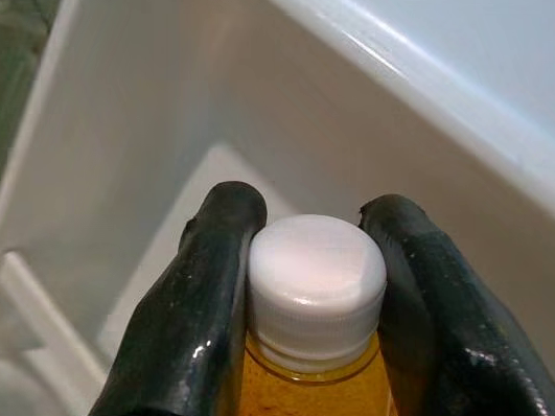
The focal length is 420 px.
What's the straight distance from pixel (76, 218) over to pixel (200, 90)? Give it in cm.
10.6 centimeters
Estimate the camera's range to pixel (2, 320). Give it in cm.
24.7 centimeters
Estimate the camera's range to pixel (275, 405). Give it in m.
0.080 meters
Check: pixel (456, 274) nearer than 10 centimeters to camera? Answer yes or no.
Yes
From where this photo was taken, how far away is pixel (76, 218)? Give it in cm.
24.3 centimeters
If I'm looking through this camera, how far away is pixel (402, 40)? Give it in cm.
15.8 centimeters
